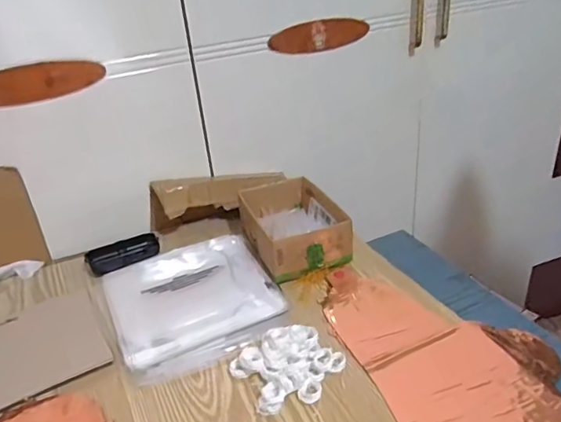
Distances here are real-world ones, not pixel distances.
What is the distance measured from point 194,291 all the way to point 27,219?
0.31m

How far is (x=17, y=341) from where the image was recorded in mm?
643

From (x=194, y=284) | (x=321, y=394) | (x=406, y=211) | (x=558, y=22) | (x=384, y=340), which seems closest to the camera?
(x=321, y=394)

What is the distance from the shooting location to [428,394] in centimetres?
52.1

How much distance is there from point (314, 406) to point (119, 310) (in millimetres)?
306

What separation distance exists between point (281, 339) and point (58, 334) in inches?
11.79

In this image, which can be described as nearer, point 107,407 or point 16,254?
point 107,407

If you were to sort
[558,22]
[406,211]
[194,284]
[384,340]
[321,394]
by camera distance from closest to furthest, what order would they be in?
[321,394]
[384,340]
[194,284]
[406,211]
[558,22]

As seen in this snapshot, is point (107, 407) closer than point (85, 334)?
Yes

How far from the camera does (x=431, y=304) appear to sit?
2.118 feet

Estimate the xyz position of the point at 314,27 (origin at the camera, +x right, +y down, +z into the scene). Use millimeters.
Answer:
(60, -322, 884)

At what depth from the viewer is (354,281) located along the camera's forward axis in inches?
27.61

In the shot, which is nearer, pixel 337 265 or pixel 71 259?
pixel 337 265

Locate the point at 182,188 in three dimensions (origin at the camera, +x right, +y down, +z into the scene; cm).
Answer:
(-16.5, -3.6, 84.4)

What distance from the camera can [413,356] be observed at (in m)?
0.56

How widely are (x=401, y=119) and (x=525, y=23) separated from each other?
0.70m

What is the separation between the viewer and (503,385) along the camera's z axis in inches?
20.49

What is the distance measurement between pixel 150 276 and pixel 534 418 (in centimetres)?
52.8

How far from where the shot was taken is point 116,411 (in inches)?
21.11

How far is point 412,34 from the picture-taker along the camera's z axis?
98.4 centimetres

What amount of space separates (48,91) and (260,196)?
1.172ft

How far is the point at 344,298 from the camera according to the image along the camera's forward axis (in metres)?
0.67

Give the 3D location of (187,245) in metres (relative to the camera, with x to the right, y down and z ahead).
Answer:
(-0.153, 0.057, 0.821)
